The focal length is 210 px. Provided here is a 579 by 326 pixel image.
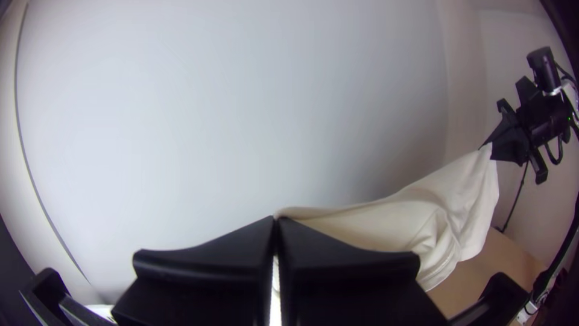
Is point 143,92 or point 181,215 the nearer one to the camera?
point 143,92

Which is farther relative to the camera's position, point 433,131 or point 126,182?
point 433,131

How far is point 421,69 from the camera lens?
58.2 cm

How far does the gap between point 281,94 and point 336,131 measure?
191 mm

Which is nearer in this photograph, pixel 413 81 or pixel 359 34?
pixel 359 34

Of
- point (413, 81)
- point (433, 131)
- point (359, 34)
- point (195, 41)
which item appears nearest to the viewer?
point (195, 41)

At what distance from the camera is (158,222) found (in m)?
0.528

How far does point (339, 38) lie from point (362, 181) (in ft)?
1.508

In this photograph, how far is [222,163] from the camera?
52.6cm

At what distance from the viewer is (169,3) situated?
0.362 meters

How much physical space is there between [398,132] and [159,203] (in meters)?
0.799

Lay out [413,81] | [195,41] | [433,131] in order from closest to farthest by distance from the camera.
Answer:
[195,41] → [413,81] → [433,131]

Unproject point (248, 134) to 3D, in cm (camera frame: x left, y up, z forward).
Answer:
(6.6, 8.3, 52.0)

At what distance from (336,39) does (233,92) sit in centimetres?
32.4

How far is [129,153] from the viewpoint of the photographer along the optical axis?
0.455 m

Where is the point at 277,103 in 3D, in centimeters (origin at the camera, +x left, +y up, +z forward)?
(-0.6, 16.1, 51.3)

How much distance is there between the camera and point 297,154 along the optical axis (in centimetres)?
56.7

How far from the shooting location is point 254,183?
56.3 centimetres

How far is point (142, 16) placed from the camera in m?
0.352

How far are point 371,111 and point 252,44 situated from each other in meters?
0.401

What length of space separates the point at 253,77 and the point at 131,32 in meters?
0.368

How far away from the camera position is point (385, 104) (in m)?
0.584

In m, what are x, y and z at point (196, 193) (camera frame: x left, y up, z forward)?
(0.211, -0.071, 0.533)
